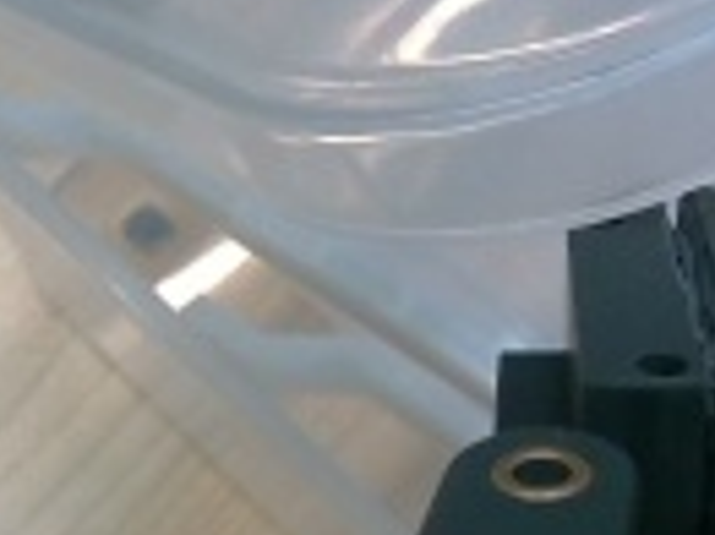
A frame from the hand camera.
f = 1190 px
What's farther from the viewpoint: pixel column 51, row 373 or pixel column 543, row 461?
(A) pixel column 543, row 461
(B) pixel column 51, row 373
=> B
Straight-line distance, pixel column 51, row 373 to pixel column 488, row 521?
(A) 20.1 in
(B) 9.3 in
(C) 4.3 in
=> B
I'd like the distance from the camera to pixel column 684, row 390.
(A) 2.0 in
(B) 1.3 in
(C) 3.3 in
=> C
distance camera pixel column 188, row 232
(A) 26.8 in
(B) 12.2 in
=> B
